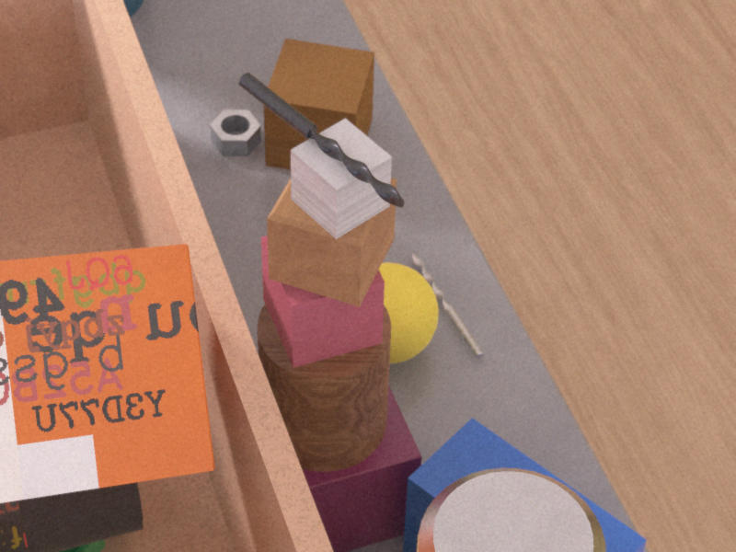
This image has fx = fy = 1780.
What's the distance from my viewpoint to the block at 317,93, in cm? The depth is 75.2 cm.
Range to the cube at 335,183, in cm? Estimated at 51.8 cm.
Do you think the surface at 270,456 or the nut at 235,124 is closer to the camera? The surface at 270,456.
